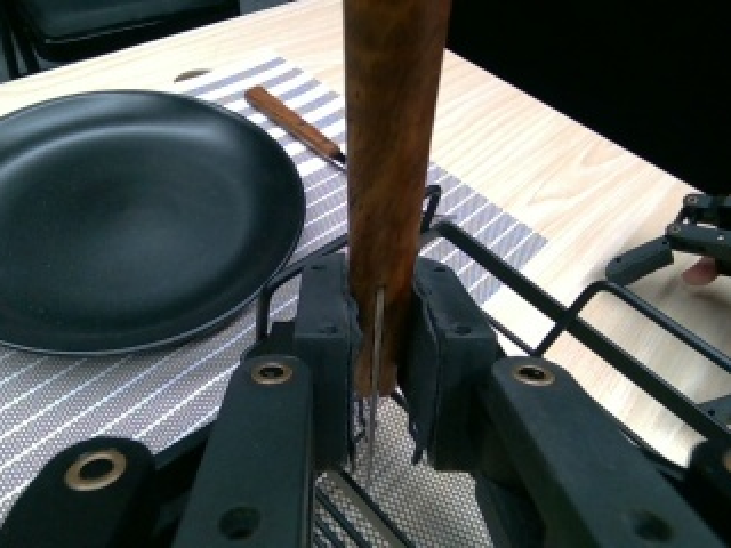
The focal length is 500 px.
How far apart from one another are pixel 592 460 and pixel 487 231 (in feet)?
0.991

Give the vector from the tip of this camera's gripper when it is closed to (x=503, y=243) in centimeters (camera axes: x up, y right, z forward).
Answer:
(2.9, 9.1, 23.1)

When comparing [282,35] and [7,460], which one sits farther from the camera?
[282,35]

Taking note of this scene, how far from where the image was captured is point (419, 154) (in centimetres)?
7.3

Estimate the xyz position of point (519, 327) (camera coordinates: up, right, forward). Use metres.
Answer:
(-0.032, 0.091, 0.302)

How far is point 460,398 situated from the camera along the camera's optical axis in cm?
8.1

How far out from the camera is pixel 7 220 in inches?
10.58

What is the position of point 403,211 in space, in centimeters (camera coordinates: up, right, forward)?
(1.0, 0.6, 7.9)

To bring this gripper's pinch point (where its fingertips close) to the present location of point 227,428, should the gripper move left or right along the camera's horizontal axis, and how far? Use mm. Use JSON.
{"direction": "left", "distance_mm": 19}

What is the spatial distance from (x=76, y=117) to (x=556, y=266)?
0.334 meters

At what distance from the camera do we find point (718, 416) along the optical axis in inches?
9.96

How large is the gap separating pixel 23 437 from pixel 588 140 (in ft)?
1.512

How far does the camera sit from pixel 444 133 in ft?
1.361

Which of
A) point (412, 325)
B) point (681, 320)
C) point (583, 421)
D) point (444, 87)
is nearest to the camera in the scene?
point (583, 421)

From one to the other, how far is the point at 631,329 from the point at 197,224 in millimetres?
276

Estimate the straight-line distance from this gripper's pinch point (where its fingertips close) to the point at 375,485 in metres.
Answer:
0.141

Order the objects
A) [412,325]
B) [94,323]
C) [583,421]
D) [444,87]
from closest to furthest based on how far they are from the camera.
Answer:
[583,421], [412,325], [94,323], [444,87]

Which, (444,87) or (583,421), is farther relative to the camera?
(444,87)

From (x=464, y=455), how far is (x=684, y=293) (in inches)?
12.90

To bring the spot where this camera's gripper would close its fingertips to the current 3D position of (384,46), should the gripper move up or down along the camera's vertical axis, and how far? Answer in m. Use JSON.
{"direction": "up", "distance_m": 0.036}

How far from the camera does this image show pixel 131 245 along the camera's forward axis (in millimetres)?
278

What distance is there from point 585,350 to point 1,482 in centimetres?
30.5

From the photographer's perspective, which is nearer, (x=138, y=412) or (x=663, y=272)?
(x=138, y=412)

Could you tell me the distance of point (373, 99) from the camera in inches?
2.61

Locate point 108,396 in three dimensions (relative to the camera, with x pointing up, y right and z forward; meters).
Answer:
(-0.058, -0.123, 0.228)

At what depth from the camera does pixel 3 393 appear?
0.219 meters

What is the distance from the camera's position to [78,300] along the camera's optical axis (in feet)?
0.817
